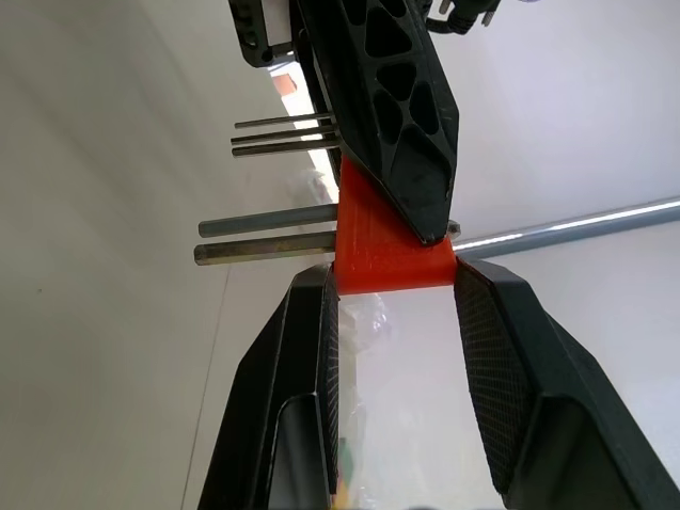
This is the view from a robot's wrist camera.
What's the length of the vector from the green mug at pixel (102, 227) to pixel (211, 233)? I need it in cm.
I can't tell, because I don't see any green mug.
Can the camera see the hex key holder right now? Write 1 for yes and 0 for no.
1
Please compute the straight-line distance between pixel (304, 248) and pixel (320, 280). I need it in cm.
Looks like 2 centimetres.
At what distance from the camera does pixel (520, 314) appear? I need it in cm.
Pixel (520, 314) sits about 7 centimetres away.
